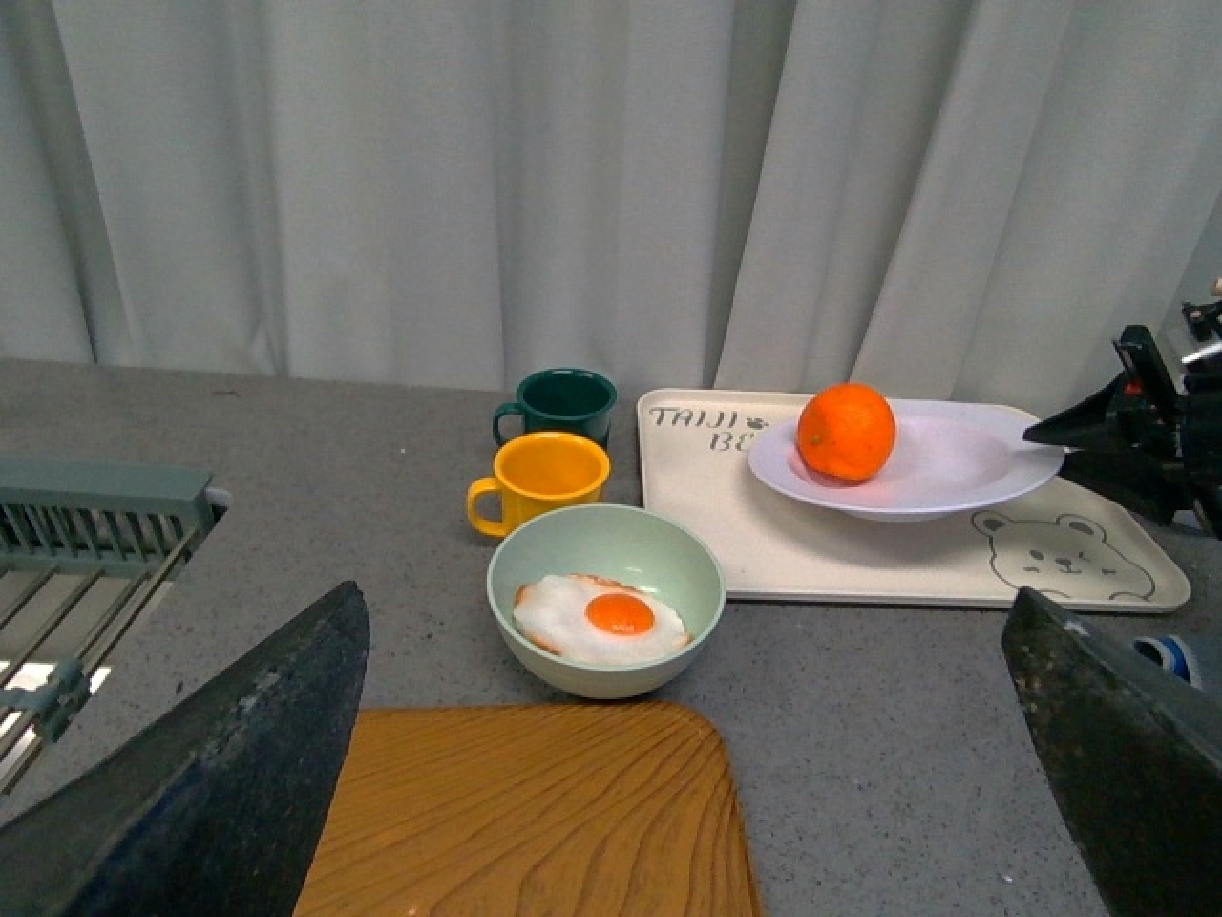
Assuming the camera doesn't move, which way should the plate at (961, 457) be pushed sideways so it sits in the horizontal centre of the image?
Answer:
left
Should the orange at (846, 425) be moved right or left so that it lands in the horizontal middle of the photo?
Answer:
left
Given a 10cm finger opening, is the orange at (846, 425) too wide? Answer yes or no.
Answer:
No.
